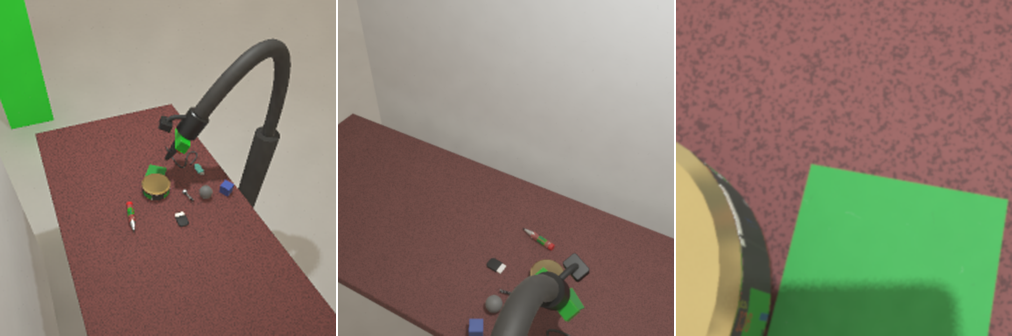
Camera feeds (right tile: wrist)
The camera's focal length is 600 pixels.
- Say whether pixel (935, 156) sits closer to the lens than pixel (685, 208) does.
- nope
- Is the tile seen at (887, 283) less than 8 cm out from the lens?
- nope
- What distance separates pixel (855, 110) from the camera? I need it in centimeters. Answer in a sentence.
- It's 18.6 cm away.
